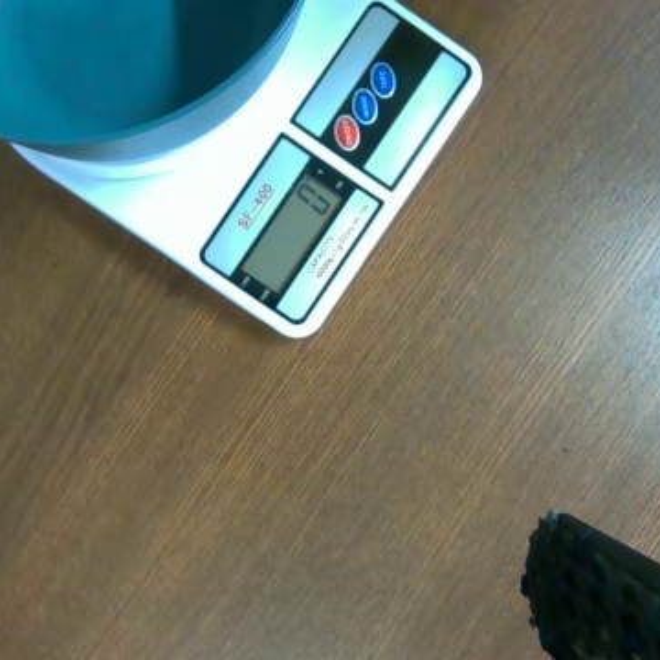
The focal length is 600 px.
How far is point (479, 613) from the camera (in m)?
0.27
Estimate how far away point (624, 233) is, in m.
0.27
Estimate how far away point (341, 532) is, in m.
0.27
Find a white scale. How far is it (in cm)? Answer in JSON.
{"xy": [268, 202], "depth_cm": 26.6}
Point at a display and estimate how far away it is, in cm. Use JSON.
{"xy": [305, 213], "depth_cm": 26.6}
